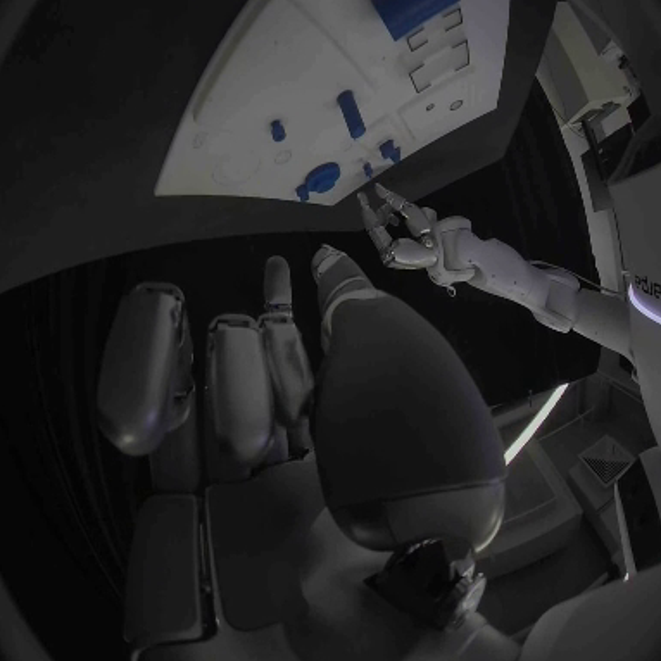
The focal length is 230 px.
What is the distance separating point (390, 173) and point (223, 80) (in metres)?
0.419

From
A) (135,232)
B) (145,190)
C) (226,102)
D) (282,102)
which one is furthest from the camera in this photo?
(135,232)

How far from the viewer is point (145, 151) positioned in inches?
5.82

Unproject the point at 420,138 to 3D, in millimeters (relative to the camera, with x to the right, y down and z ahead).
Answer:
(156, -262, 329)

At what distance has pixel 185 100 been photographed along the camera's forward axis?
0.130 metres

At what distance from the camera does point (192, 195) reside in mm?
250

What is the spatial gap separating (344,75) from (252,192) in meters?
0.199

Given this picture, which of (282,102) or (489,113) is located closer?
(282,102)

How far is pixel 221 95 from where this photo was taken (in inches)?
4.99

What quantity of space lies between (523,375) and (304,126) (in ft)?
5.436

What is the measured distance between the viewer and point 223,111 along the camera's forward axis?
141 mm

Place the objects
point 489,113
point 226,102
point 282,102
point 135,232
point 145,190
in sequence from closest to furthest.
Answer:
point 226,102 < point 282,102 < point 145,190 < point 135,232 < point 489,113

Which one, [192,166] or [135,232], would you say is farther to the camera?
[135,232]

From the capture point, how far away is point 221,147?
0.637ft

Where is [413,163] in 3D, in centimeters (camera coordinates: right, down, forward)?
(18.2, -29.1, 43.7)

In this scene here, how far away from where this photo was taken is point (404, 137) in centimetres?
30.7

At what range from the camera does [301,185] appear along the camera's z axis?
1.146ft

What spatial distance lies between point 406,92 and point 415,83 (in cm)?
4.3

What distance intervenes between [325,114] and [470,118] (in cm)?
28.9

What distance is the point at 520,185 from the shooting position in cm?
95.7

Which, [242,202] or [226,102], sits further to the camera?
[242,202]

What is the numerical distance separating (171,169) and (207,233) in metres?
0.190

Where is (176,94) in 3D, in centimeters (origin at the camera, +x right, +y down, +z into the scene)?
(-11.9, -14.8, 12.0)
